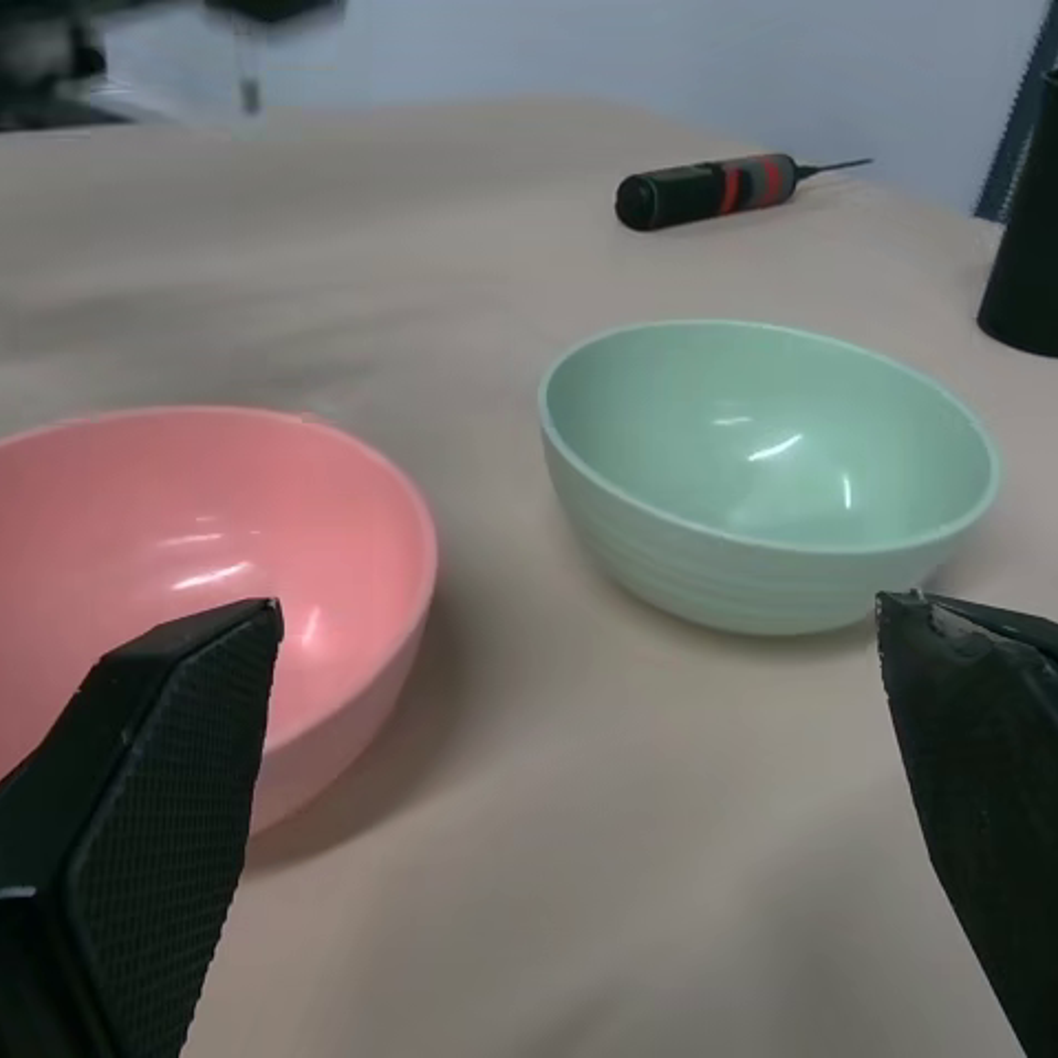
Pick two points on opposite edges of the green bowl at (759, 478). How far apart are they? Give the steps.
Actual span ≈ 12.0 cm
Endpoints: (552, 478), (997, 478)
Span in pixels = 997 - 552 = 445 px
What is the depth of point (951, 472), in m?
0.26
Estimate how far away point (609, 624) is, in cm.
25.2
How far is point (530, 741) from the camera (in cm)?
21.8
